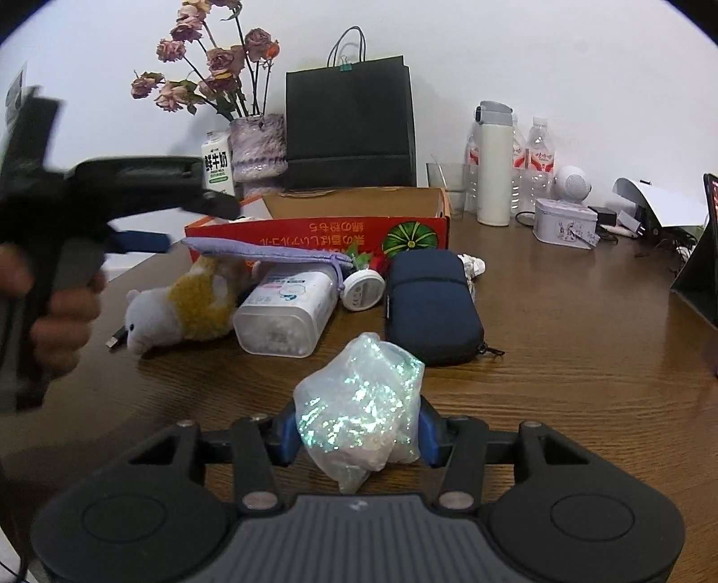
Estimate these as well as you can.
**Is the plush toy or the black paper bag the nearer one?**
The plush toy.

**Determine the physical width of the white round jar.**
4.0 cm.

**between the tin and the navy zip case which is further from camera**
The tin.

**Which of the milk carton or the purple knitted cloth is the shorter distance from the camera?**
The purple knitted cloth.

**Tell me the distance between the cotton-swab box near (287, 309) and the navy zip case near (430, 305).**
10.4 cm.

